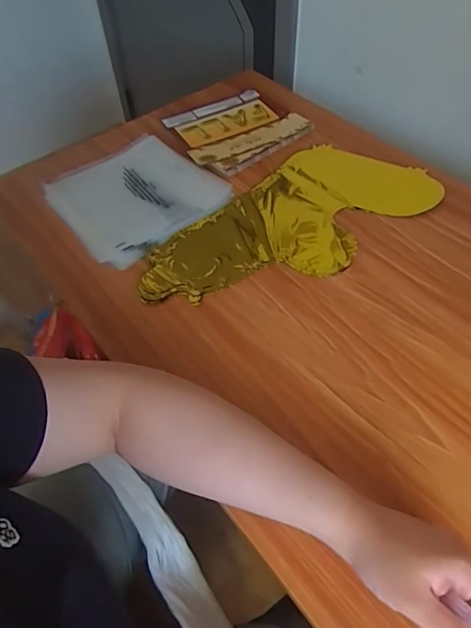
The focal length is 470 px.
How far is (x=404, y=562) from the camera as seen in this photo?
0.34m

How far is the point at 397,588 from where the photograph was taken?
0.34m

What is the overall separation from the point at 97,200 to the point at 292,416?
0.44 metres

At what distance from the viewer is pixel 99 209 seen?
67.8 centimetres

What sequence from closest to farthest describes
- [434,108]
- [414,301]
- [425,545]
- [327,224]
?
[425,545], [414,301], [327,224], [434,108]

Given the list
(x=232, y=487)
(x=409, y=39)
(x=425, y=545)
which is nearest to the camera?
(x=425, y=545)

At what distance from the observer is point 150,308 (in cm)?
56.8

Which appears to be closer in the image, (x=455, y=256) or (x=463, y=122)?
(x=455, y=256)

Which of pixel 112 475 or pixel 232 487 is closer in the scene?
pixel 232 487

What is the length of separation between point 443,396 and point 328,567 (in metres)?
0.21

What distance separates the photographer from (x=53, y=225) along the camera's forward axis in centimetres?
64.9

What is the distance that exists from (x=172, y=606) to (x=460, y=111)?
1138 mm

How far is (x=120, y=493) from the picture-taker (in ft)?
2.00

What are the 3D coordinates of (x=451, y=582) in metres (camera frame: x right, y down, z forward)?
(0.151, 0.188, 0.326)

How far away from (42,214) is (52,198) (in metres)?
0.05

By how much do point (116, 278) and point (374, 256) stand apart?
1.114 feet

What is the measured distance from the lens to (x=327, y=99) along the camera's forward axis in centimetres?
101.6

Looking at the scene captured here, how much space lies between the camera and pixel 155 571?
0.59 m

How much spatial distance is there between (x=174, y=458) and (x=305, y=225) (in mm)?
382

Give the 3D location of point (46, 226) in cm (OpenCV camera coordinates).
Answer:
(-26.7, -12.4, 65.7)

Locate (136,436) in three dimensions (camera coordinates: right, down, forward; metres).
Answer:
(-0.088, 0.109, 0.415)

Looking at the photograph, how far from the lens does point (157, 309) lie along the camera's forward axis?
56.8 centimetres

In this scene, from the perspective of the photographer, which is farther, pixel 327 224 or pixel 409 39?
pixel 409 39
